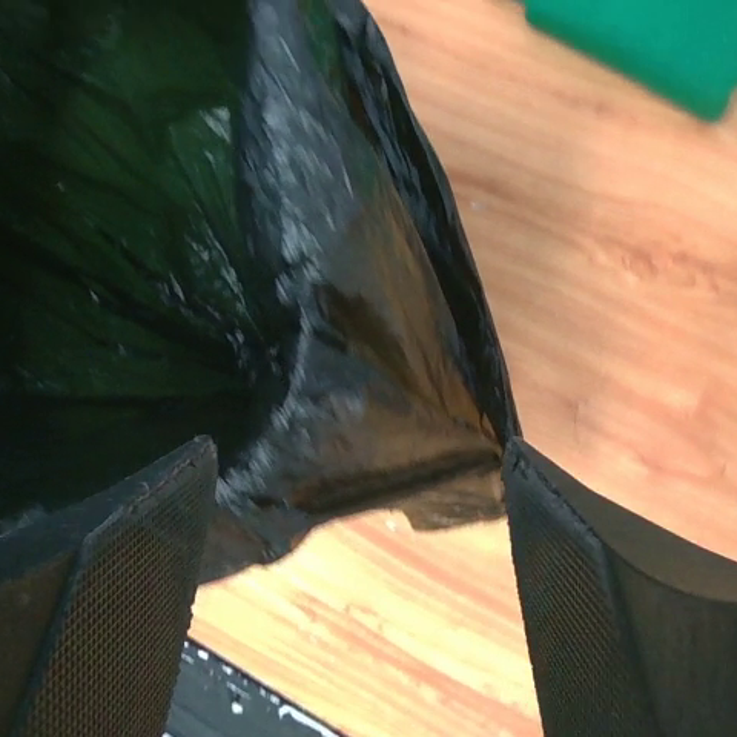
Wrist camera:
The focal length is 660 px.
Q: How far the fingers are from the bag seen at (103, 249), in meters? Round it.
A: 0.28 m
